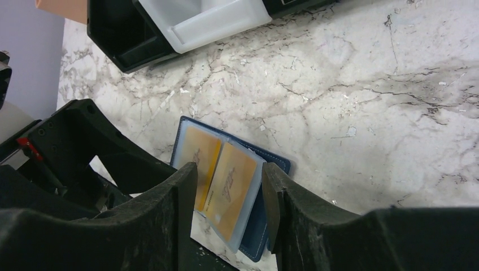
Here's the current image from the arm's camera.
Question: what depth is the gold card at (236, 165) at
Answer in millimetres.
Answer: Roughly 239 mm

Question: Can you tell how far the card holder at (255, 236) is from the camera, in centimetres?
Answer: Roughly 23.7 cm

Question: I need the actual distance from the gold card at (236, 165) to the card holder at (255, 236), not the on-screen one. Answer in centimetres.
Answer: Roughly 7.2 cm

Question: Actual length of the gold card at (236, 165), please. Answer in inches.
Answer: Roughly 3.4 in

